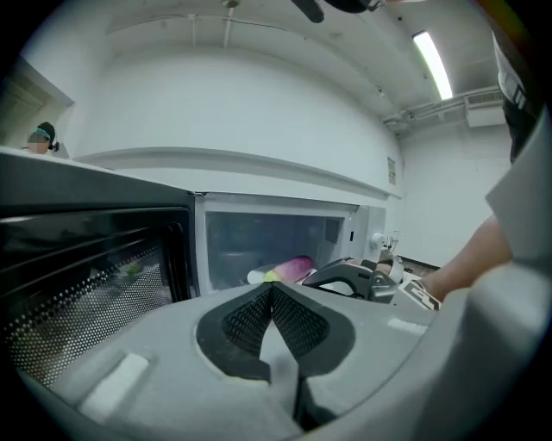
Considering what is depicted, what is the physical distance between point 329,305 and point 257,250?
0.454 m

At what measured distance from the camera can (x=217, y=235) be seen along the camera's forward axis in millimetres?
436

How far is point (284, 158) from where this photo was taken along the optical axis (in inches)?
49.16

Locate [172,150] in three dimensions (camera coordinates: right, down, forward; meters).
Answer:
(-0.914, -0.620, 0.945)

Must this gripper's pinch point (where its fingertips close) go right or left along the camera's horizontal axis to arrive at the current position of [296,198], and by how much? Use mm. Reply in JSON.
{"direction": "right", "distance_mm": 34}

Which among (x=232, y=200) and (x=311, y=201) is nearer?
(x=232, y=200)

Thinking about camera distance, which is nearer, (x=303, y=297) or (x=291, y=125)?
(x=303, y=297)

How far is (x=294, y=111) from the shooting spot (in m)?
1.243

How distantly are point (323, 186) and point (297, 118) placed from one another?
0.889 m

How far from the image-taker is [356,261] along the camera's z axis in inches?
6.91

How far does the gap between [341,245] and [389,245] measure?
2890 millimetres

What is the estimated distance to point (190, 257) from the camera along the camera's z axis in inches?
6.40

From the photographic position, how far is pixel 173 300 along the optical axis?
0.425ft

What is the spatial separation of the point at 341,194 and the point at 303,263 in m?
1.784

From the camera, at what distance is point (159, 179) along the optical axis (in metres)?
0.990

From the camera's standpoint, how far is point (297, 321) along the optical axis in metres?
0.067

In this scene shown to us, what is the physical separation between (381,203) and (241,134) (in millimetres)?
2695

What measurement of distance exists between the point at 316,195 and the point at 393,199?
88.58 inches

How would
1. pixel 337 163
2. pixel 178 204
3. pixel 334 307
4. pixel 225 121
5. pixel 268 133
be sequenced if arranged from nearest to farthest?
1. pixel 334 307
2. pixel 178 204
3. pixel 225 121
4. pixel 268 133
5. pixel 337 163

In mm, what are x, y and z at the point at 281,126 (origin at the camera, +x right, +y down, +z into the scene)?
(94, -968, 1210)

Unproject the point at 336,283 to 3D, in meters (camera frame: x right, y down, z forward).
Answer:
(0.161, 0.167, 0.289)

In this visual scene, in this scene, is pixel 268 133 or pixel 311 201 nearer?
pixel 311 201

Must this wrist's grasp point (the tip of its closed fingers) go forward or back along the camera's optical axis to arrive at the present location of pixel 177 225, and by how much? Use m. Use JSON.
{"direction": "forward", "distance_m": 0.022}

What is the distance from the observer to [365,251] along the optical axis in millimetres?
262

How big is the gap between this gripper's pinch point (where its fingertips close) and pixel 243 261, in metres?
0.345

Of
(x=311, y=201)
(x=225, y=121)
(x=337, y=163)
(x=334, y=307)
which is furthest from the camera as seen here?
(x=337, y=163)

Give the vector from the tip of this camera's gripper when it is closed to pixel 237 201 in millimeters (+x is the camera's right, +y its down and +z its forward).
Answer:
(-65, -79, 96)
